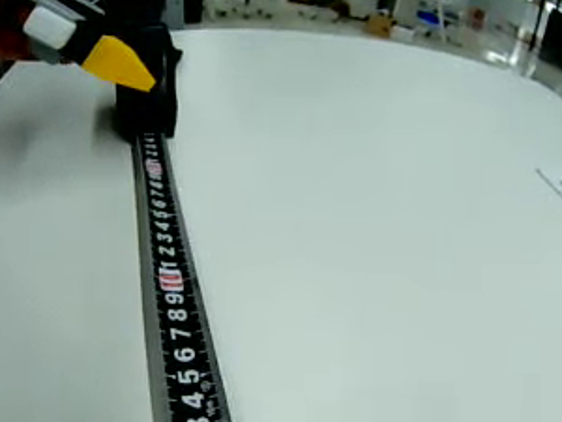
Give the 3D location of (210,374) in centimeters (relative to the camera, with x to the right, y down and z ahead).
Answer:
(-2.6, 6.3, 14.3)

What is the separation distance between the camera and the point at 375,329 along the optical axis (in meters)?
0.17

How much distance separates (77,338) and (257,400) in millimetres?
83

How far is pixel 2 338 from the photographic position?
0.465ft

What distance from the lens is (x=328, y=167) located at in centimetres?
28.8

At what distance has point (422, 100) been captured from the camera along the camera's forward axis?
0.44m

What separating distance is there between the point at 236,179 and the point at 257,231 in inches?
2.23

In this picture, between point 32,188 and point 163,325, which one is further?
point 32,188

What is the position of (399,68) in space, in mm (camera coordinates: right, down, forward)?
(176, -209, 534)

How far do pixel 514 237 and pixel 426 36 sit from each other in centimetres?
482.4

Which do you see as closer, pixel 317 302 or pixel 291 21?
pixel 317 302

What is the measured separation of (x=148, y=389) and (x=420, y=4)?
5.18 meters

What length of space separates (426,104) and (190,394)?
0.41 m

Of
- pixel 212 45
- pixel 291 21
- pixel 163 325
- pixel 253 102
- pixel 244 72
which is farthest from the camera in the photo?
pixel 291 21

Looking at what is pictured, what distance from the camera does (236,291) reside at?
0.19 metres

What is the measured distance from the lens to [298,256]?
0.690ft

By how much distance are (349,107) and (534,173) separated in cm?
19.8

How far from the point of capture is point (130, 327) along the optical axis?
160 mm

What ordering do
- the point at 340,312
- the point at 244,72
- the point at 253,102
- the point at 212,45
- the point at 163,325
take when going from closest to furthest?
the point at 163,325, the point at 340,312, the point at 253,102, the point at 244,72, the point at 212,45

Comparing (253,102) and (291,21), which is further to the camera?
(291,21)

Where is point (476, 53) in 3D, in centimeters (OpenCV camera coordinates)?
(239.1, -195.8, 411.9)

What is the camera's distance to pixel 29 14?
0.709ft

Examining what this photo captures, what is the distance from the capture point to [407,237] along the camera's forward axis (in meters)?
0.23
